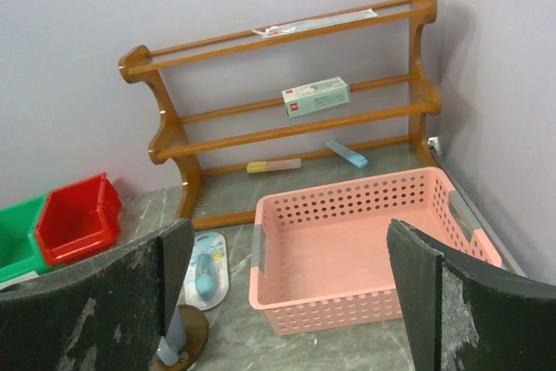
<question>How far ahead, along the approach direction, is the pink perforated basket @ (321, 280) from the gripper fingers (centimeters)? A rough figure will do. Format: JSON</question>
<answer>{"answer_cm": 13}</answer>
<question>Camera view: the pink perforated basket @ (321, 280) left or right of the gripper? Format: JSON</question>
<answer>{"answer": "right"}</answer>
